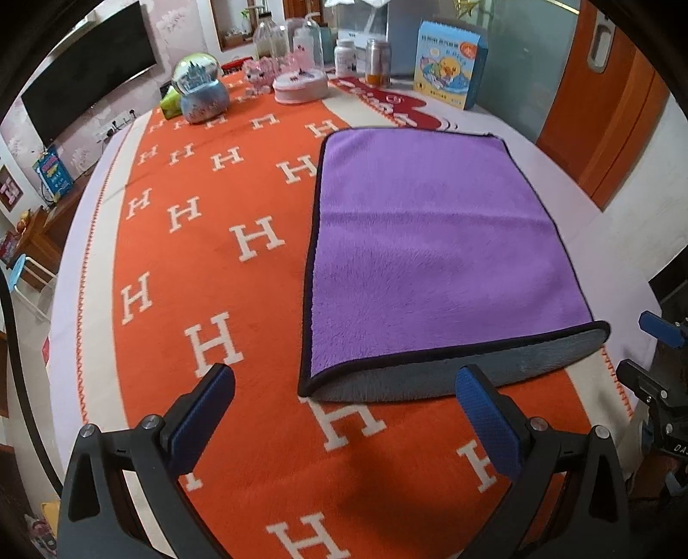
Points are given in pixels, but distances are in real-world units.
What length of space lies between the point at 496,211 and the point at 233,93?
0.62m

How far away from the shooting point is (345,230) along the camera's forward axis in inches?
9.28

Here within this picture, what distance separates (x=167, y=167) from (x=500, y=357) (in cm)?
49.3

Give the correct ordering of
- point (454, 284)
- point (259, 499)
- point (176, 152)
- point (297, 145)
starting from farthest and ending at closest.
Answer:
point (176, 152)
point (297, 145)
point (454, 284)
point (259, 499)

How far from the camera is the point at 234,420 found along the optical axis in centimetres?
16.8

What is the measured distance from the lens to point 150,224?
265mm

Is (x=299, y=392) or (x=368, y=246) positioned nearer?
(x=299, y=392)

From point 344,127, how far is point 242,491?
44.0cm

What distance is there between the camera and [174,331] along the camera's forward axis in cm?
20.0

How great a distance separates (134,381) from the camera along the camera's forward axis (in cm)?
17.7

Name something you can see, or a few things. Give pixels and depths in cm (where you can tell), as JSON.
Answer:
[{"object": "blue box", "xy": [449, 69]}, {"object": "snow globe", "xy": [199, 90], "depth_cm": 33.6}, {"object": "purple towel", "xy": [434, 240], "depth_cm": 23.0}, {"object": "glass dome", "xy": [305, 62]}, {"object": "orange H-pattern table cover", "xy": [206, 267], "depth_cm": 23.0}]

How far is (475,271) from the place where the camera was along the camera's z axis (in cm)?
21.4

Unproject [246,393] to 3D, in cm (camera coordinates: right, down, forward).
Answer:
(-7.1, 7.6, 17.7)

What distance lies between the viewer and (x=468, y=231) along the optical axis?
236mm

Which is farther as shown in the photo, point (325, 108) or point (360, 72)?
point (360, 72)

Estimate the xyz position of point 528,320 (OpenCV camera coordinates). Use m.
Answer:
(0.163, 0.026, 0.189)

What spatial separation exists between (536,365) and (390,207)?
197 mm

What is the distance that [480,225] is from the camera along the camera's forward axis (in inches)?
9.41
